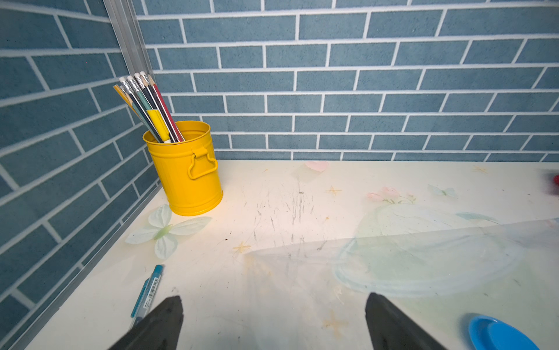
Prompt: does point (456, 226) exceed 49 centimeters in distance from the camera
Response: no

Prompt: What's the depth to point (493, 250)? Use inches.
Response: 10.6 inches

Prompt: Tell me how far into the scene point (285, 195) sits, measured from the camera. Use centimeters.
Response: 37.7 centimeters

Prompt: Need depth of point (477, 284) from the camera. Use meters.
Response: 0.233 meters

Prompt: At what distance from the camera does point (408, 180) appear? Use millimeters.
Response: 410 millimeters

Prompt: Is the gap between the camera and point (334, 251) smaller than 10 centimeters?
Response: no

